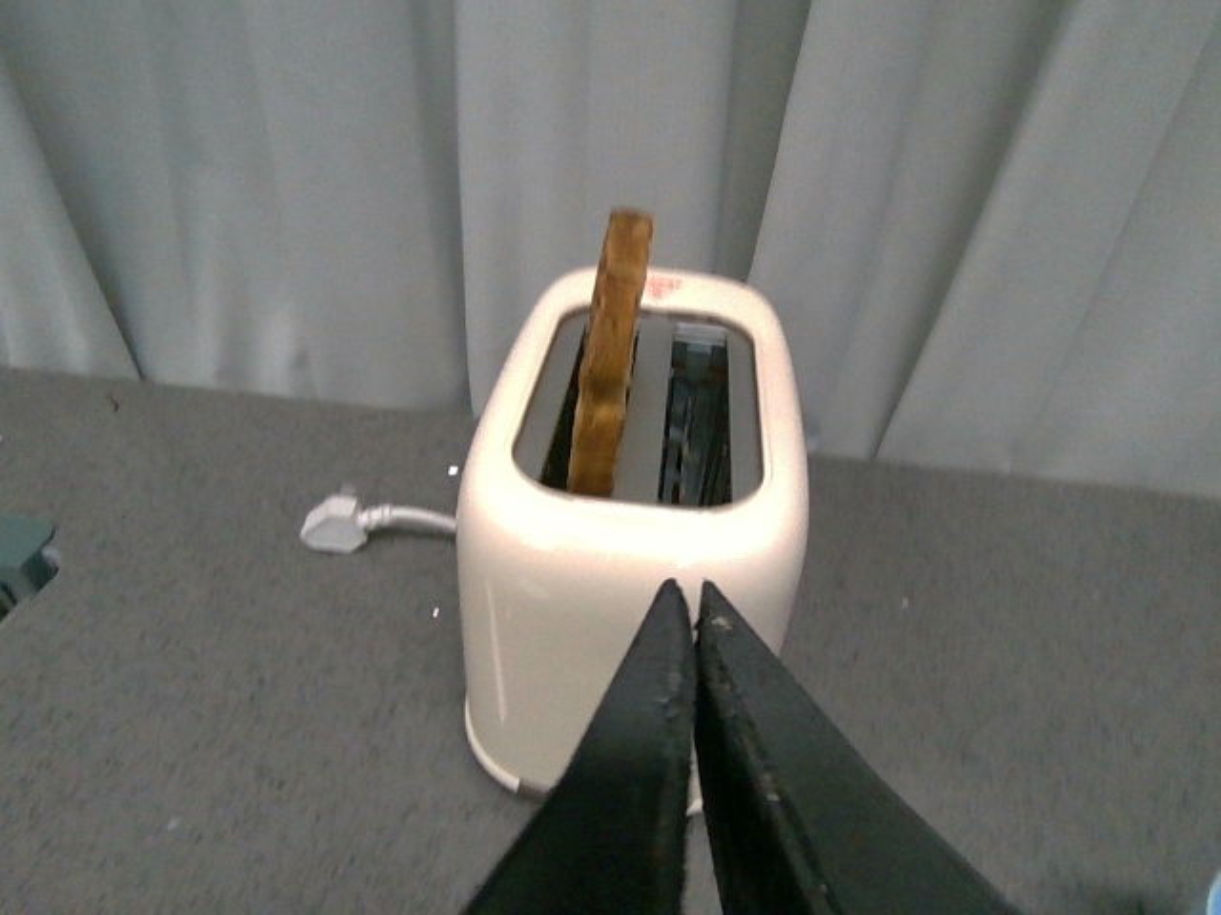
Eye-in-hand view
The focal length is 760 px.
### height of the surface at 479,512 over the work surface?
15.6 centimetres

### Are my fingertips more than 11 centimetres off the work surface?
yes

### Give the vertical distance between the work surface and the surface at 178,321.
5.2 centimetres

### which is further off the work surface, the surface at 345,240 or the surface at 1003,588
the surface at 345,240

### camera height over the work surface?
32.6 centimetres

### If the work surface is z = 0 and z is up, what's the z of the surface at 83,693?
0.0 centimetres

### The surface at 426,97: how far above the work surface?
22.6 centimetres

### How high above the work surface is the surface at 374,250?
12.7 centimetres

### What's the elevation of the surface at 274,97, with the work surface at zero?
22.4 centimetres

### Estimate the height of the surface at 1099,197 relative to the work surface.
20.8 centimetres

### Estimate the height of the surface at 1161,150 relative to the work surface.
23.3 centimetres

